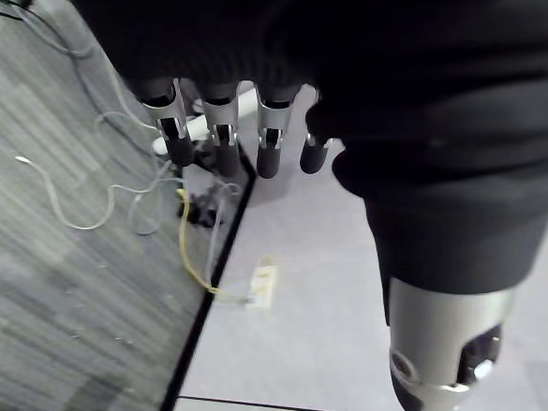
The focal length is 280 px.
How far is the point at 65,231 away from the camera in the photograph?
669 mm

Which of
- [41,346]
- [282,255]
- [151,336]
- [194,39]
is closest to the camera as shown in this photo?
[194,39]

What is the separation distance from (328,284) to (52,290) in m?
0.686

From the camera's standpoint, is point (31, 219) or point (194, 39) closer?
point (194, 39)

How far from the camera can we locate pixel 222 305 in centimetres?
98.8

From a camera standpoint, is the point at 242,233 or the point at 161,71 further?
the point at 242,233

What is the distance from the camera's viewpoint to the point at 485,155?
0.158ft

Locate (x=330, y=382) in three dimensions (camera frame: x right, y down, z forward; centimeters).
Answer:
(13.0, 40.6, 64.0)

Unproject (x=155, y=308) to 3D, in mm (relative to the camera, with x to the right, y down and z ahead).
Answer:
(-329, 286, 791)

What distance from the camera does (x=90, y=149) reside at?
2.451ft

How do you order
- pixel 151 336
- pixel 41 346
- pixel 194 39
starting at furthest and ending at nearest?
pixel 151 336, pixel 41 346, pixel 194 39

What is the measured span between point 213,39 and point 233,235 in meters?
1.087

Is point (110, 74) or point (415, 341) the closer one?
point (415, 341)

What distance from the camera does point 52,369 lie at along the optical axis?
1.968 ft

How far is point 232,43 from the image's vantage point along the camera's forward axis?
0.205 feet

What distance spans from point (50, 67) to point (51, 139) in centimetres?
18.1

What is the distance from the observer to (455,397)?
77 mm

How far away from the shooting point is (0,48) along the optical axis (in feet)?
2.079

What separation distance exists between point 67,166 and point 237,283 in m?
0.625

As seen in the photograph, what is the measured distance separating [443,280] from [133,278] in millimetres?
838

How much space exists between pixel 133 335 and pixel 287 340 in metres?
0.402

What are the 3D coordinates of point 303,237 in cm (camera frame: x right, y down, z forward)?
(11.2, 12.1, 107.0)

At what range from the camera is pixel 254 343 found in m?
0.819
